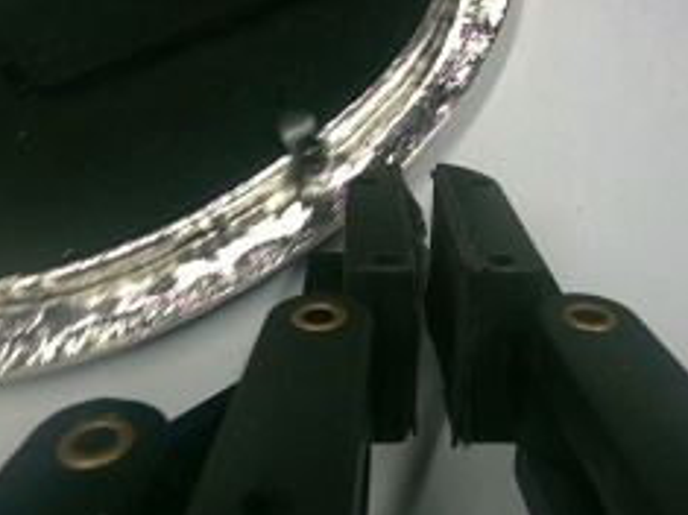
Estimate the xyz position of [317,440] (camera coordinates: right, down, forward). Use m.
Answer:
(-0.002, 0.016, 0.056)

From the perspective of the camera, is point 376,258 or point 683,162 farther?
point 683,162

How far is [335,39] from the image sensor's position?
4.83 inches

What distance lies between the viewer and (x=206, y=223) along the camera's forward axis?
112mm

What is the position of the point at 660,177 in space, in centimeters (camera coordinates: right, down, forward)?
(6.1, -1.6, 12.0)

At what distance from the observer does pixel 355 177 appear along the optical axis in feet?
0.34

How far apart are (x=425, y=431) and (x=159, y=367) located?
0.04 metres

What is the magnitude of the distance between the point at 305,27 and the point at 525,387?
0.08m

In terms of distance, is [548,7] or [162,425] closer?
[162,425]

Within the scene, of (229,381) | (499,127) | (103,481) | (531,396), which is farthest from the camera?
(499,127)

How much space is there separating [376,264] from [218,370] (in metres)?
0.04

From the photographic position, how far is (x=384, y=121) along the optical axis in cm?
11.2

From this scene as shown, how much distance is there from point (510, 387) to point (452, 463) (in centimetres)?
2.5

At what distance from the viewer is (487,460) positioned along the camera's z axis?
0.10m

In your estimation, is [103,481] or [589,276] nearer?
[103,481]

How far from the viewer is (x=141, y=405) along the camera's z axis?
2.49 inches

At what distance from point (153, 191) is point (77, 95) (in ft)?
0.09

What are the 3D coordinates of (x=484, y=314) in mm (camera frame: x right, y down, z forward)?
(17, 7, 78)

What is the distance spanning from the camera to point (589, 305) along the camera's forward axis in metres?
0.07

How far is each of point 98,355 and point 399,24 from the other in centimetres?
8.3

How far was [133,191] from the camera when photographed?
11.5cm

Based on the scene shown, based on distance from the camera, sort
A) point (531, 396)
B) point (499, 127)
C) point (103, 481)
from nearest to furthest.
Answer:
1. point (103, 481)
2. point (531, 396)
3. point (499, 127)

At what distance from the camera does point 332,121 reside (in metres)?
0.11
